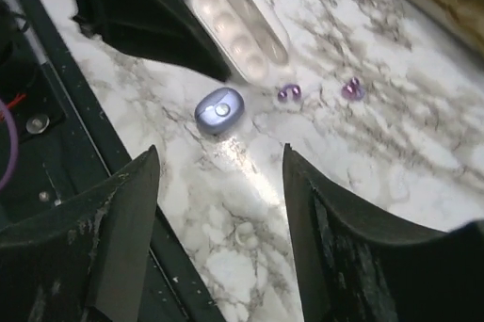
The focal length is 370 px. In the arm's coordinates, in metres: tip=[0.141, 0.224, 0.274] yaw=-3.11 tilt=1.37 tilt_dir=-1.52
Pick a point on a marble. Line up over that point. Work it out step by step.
Marble: at (436, 143)
Where the gripper would land: (259, 252)
Offset right in the picture ≈ 0.210 m
Offset up in the picture ≈ 0.112 m
Picture right, in the arm's axes = (cos(yaw), sin(yaw)) = (cos(-3.11), sin(-3.11)) = (-1.000, -0.032)
Picture up, in the arm's axes = (-sin(yaw), cos(yaw)) = (0.032, -1.000)
Move = offset right × picture right + offset up × picture up = 0.210 × (-1.000, -0.032) + 0.112 × (0.032, -1.000) = (-0.206, -0.119) m
Target = tip + move = (0.141, 0.224) + (-0.206, -0.119) = (-0.065, 0.105) m
Length of the move = √((-0.206)² + (-0.119)²) = 0.238 m
Lined up already (within 0.02 m)? 0.238 ≥ 0.02, so no
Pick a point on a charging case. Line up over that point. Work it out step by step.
Charging case: at (250, 37)
Where the gripper would land: (259, 252)
Offset right in the picture ≈ 0.012 m (measured in the arm's xy plane; from this camera angle, the point appears left of the landing spot)
Offset up in the picture ≈ 0.090 m
Picture right, in the arm's axes = (cos(yaw), sin(yaw)) = (cos(-3.11), sin(-3.11)) = (-1.000, -0.032)
Picture up, in the arm's axes = (-sin(yaw), cos(yaw)) = (0.032, -1.000)
Move = offset right × picture right + offset up × picture up = 0.012 × (-1.000, -0.032) + 0.090 × (0.032, -1.000) = (-0.009, -0.090) m
Target = tip + move = (0.141, 0.224) + (-0.009, -0.090) = (0.132, 0.134) m
Length of the move = √((-0.009)² + (-0.090)²) = 0.090 m
Lined up already (within 0.02 m)? 0.090 ≥ 0.02, so no
